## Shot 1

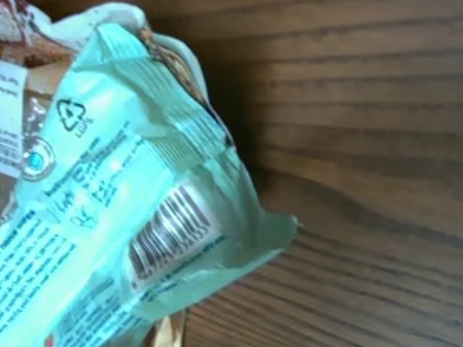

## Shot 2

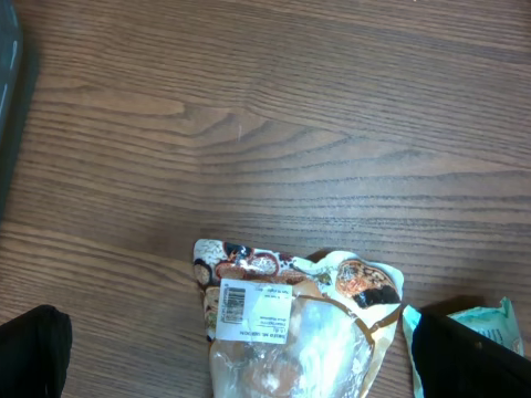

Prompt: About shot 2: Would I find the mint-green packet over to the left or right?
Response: right

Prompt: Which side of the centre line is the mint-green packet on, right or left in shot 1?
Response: left

